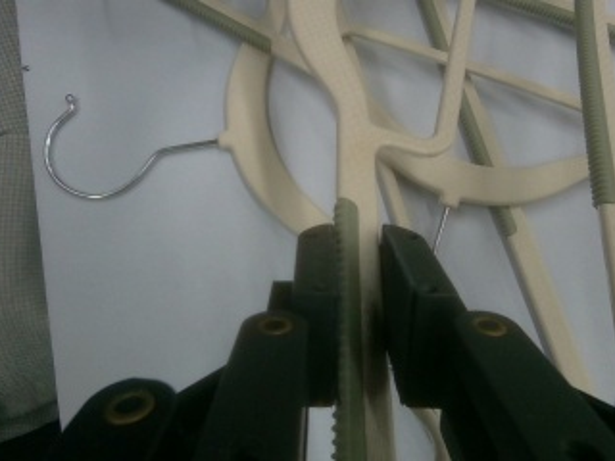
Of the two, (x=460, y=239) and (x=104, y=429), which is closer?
(x=104, y=429)

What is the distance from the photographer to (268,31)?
20.3 centimetres

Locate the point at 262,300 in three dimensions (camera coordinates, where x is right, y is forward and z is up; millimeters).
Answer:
(-20, 183, -31)

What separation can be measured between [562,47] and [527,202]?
0.10m

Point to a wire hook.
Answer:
(91, 196)

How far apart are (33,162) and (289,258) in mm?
123

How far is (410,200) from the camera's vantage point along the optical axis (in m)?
0.20

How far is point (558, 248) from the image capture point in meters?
0.20

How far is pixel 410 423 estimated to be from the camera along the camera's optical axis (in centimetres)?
17.5

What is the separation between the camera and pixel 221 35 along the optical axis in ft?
0.68

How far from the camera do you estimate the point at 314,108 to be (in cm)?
20.4

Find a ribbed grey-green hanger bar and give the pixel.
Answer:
(348, 260)

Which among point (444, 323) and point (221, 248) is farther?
point (221, 248)

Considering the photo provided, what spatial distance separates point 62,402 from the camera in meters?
0.17

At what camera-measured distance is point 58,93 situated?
0.20 metres

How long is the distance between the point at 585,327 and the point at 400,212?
0.10m

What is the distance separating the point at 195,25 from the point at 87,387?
173 millimetres

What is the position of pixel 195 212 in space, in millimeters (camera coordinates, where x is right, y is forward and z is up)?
(-50, 190, 8)
